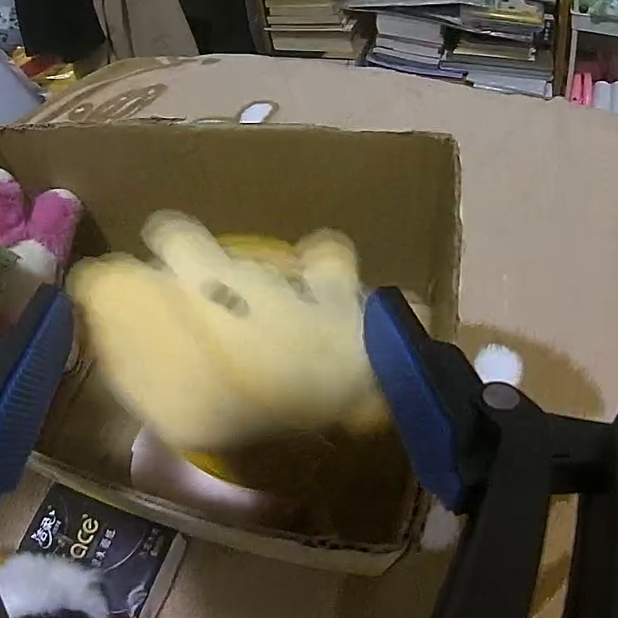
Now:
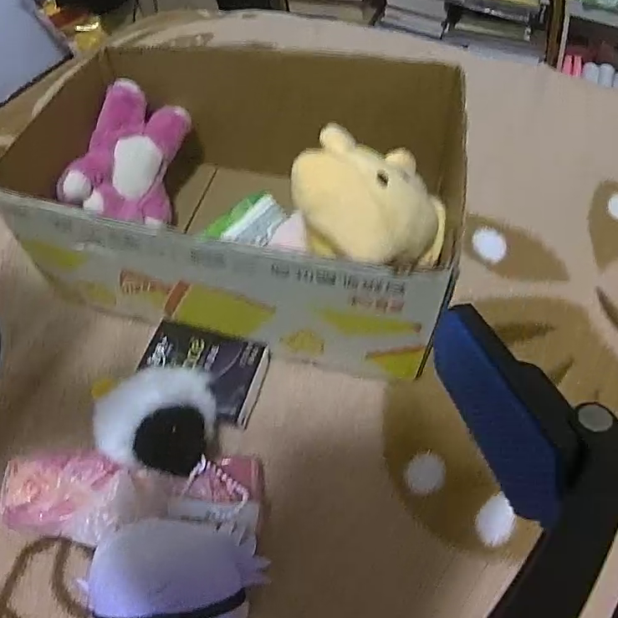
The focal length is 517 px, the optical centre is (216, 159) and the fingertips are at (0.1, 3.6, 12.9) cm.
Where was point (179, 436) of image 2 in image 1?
out of view
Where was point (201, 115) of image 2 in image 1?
[103, 207]
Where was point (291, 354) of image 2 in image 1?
[213, 535]
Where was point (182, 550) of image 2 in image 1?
out of view
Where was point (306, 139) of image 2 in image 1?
[242, 237]
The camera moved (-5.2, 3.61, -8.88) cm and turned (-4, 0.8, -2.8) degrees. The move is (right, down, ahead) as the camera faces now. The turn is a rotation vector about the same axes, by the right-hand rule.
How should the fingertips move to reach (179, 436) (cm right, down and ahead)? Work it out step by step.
In image 1: out of view, so can't triangulate
Depth by eye ≈ 21.1 cm
Right of the camera ≈ -1.7 cm
Down from the camera ≈ 12.6 cm
From the fingertips = (right, down, depth) - fingertips = (-1.7, 12.6, 21.1) - (0.1, 3.6, 12.9) = (-1.8, 9.0, 8.2) cm
Between the fingers? no
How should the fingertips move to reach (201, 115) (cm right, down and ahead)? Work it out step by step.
In image 1: (103, 207)
Lens distortion: small
Corrected for the turn = (103, 207) rotated by (4, -0.8, 2.8) degrees = (95, 165)
Parallax in x = 95 - 201 = -106 px
Pixels from centre = 95 - 216 = -121 px
Depth = (focal length × move right - pixels from centre × move ahead) / parallax = (517 × (-5.2) - (-121) × (-8.88)) / (-106) = (-2688.4 - 1074.48) / (-106) = -3762.88 / (-106) = 35.5 cm
Right of the camera = (x - centre x) × depth / focal length = (201 - 216) × 35.5 / 517 = -1.0 cm
Down from the camera = (y - centre y) × depth / focal length = (115 - 159) × 35.5 / 517 = -3.0 cm
From the fingertips = (right, down, depth) - fingertips = (-1.0, -3.0, 35.5) - (0.1, 3.6, 12.9) = (-1.1, -6.6, 22.6) cm
Between the fingers? no
